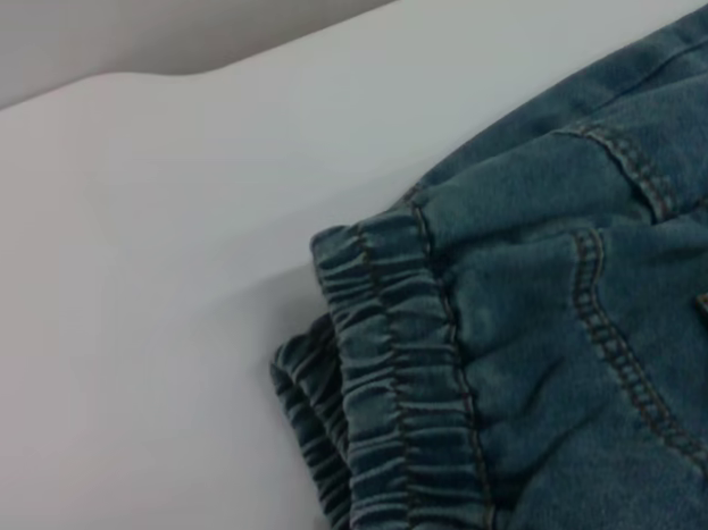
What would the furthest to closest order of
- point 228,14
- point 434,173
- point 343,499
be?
point 228,14 → point 434,173 → point 343,499

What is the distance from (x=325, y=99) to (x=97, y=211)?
0.358 feet

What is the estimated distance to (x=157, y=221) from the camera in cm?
28.2

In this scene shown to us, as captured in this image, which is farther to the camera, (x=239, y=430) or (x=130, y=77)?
(x=130, y=77)

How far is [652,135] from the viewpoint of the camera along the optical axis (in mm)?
254

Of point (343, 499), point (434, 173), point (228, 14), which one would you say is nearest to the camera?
point (343, 499)

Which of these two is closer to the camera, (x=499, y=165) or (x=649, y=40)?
(x=499, y=165)

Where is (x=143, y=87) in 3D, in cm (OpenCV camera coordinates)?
(-9.7, -8.2, 32.2)

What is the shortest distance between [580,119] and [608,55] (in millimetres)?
43

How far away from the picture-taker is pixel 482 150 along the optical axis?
28.3 cm

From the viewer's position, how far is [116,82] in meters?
0.33

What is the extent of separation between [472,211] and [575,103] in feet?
0.29

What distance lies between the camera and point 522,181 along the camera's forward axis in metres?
0.24

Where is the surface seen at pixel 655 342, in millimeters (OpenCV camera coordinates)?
(99, 26, 232)

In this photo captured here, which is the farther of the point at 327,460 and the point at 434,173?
the point at 434,173

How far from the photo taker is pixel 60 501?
9.15 inches

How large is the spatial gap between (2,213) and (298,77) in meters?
0.14

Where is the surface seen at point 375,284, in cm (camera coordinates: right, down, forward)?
(0.7, 0.6, 23.0)

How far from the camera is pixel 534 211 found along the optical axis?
24.1 centimetres

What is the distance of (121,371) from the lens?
0.25m

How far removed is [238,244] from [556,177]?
12.2 centimetres

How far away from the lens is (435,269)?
23.3 centimetres

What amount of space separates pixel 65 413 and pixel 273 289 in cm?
8.6
